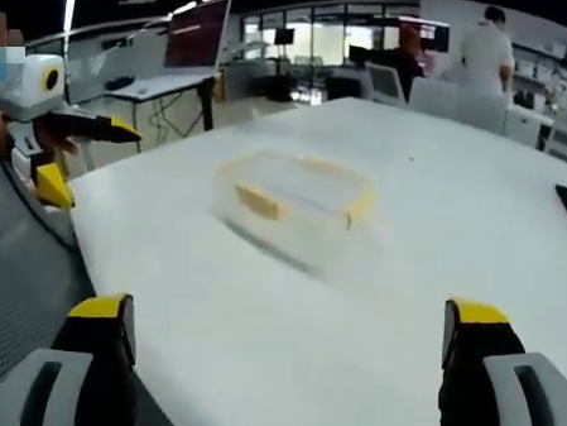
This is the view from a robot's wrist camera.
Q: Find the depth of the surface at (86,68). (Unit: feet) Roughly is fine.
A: 12 feet
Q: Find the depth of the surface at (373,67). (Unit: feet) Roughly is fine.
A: 7 feet
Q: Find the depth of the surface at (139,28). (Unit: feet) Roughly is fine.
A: 13 feet
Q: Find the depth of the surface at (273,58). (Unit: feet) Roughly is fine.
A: 16 feet
